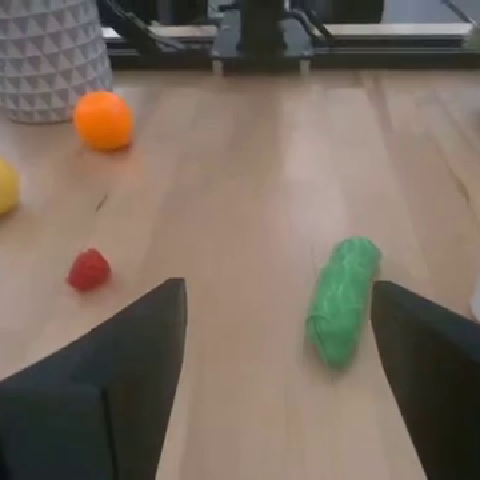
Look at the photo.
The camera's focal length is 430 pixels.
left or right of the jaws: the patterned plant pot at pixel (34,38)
left

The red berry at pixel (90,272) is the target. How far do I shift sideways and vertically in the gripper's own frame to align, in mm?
left: 104 millimetres / down: 61 millimetres

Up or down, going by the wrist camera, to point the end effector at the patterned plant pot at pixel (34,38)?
up

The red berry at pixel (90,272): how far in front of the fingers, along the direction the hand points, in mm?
150 millimetres

